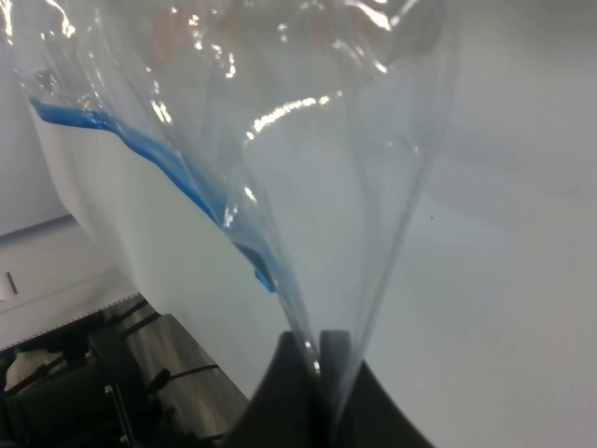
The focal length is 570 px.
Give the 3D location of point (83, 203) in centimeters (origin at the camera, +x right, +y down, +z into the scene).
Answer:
(-25.7, -2.6, 67.7)

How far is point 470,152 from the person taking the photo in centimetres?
16.7

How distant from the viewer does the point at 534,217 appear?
6.20 inches

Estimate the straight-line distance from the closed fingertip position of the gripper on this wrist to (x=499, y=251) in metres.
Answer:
0.081

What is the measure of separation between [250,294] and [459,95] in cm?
21.8

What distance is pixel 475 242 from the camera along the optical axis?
0.588ft

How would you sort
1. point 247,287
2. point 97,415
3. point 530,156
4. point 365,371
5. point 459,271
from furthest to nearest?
point 97,415, point 247,287, point 459,271, point 530,156, point 365,371

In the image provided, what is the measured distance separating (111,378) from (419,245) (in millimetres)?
474

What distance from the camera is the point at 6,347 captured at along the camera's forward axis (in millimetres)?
1462

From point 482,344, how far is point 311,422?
0.398 feet

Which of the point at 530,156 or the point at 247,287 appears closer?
the point at 530,156

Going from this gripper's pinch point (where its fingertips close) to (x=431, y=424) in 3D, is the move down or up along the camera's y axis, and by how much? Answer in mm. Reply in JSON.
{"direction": "down", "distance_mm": 53}

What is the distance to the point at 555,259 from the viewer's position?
0.157m

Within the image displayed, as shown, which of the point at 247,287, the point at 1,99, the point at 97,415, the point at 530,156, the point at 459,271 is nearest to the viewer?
the point at 530,156

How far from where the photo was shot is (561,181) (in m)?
0.146

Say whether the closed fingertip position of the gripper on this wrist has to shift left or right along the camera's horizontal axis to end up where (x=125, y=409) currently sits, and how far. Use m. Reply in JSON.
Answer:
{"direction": "left", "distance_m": 0.181}

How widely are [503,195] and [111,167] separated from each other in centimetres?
41.9

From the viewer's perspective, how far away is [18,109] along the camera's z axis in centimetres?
81.5

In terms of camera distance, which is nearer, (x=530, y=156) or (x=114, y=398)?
(x=530, y=156)

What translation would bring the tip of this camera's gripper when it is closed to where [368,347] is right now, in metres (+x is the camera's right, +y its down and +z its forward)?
(0.028, 0.026, 0.137)

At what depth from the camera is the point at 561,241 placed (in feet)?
0.502

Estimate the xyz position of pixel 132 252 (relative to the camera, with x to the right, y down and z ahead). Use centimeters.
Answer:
(-16.5, 2.7, 56.1)

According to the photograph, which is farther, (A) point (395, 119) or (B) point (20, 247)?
(B) point (20, 247)

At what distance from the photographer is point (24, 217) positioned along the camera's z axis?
2.973 feet

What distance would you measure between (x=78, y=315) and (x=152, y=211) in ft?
3.956

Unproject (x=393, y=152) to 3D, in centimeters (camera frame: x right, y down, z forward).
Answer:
(3.2, -2.5, 19.7)

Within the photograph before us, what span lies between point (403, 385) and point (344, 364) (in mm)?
157
